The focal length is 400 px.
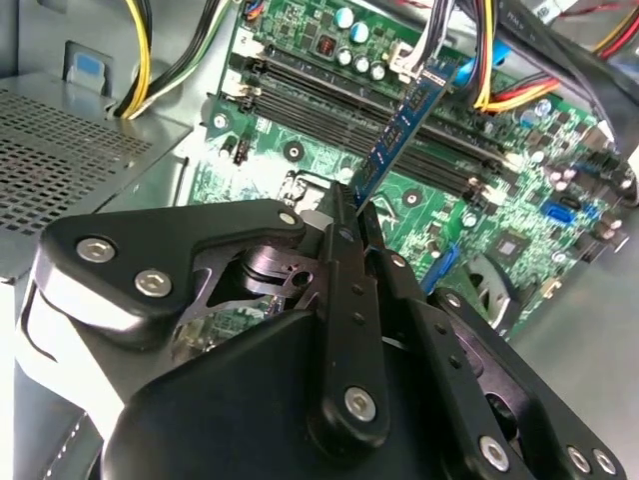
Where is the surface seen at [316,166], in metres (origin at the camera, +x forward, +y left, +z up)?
(0.228, 0.001, 0.040)

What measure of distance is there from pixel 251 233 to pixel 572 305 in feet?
0.78

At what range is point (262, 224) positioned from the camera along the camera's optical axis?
106mm

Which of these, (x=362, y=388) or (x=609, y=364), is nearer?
(x=362, y=388)

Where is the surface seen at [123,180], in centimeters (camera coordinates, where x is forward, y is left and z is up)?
(15.7, 7.8, 2.2)

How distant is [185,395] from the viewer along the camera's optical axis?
6.1 centimetres

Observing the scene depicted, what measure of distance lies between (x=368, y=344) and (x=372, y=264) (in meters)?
0.05

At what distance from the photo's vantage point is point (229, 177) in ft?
0.77

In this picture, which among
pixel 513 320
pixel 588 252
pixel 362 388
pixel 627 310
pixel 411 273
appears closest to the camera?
pixel 362 388

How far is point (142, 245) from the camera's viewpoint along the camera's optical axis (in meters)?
0.08

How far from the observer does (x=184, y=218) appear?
0.304 feet

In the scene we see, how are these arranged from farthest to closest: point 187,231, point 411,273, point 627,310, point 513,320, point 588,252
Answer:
point 588,252, point 627,310, point 513,320, point 411,273, point 187,231

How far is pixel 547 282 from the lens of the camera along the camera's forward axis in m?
0.26

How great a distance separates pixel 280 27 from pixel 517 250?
0.19m

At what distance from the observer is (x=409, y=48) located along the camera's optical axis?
17.5 centimetres

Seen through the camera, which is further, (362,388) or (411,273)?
(411,273)

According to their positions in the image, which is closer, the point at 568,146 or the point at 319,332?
the point at 319,332

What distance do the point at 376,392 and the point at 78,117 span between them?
192 millimetres

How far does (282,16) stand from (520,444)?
0.20 meters

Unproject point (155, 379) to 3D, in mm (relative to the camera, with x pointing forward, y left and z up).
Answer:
(63, 26, -23)

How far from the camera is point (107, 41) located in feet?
0.68

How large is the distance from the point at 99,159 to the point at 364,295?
13.1 centimetres

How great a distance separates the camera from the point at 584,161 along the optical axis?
220 millimetres
